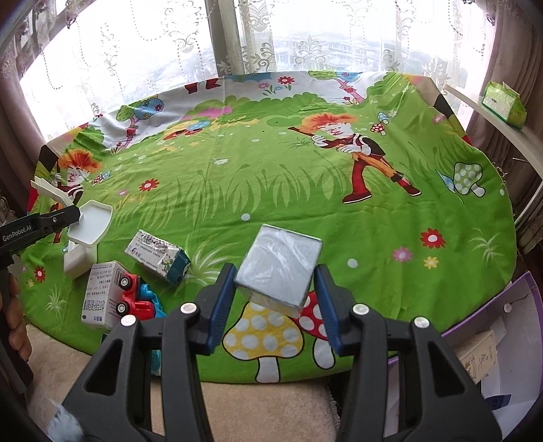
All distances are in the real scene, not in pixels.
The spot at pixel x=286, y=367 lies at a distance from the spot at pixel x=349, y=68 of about 68.4 centimeters.
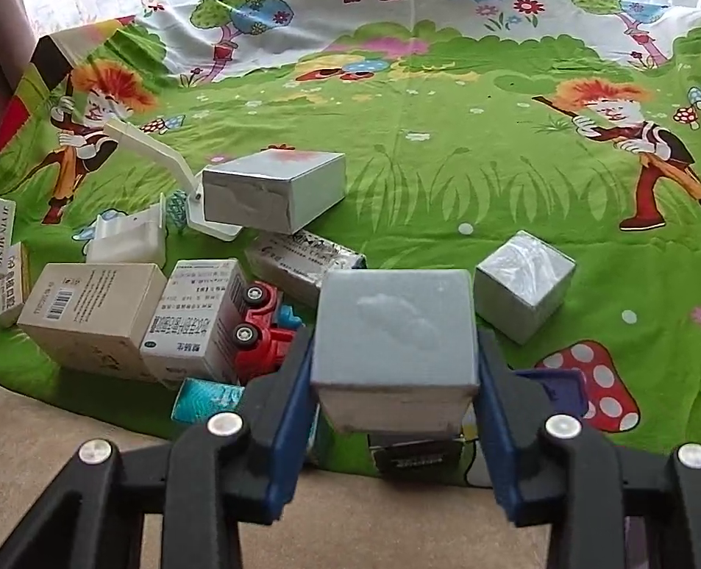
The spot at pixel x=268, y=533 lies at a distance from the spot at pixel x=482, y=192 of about 26.8 centimeters.
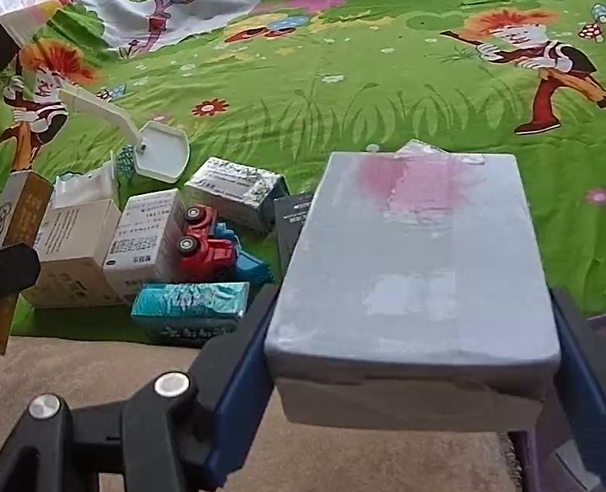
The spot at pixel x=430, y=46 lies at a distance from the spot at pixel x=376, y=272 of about 41.7 centimeters.
